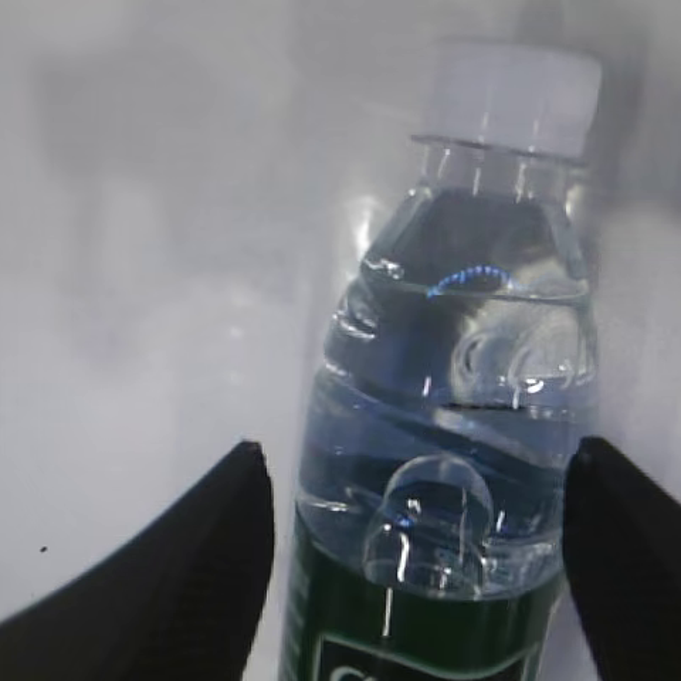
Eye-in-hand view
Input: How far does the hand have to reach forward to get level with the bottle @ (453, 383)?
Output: 7 millimeters
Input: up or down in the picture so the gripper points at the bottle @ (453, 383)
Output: up
